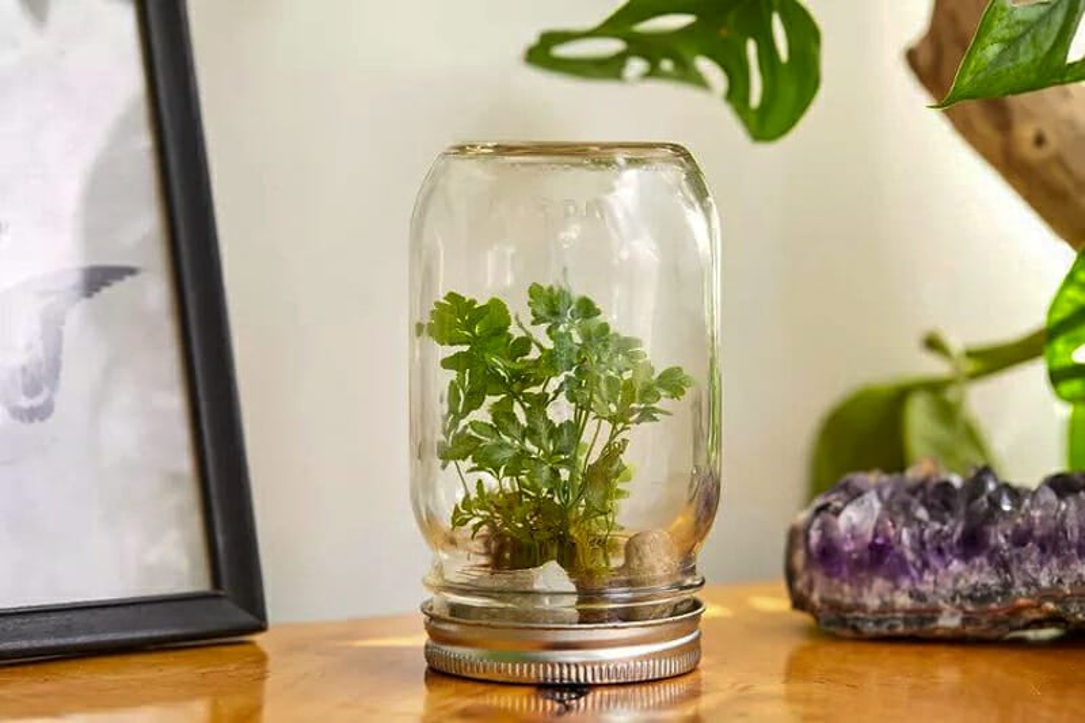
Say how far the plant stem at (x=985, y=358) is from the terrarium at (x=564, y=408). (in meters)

0.315 m.

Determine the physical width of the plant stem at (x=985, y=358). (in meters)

0.013 m.

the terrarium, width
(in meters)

0.097 m.

